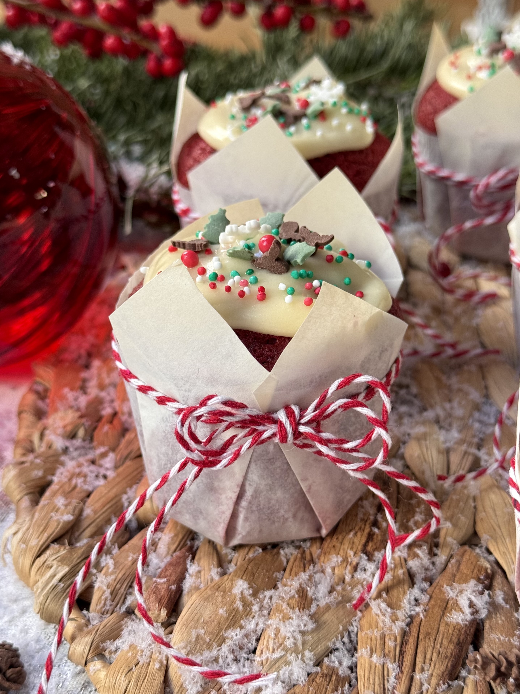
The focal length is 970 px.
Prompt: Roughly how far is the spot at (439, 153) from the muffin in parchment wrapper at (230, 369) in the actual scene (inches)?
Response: 6.2 inches

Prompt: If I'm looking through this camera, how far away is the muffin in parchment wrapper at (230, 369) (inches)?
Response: 8.8 inches

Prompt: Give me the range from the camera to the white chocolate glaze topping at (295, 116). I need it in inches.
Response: 12.3 inches

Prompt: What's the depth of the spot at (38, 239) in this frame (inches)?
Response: 11.2 inches

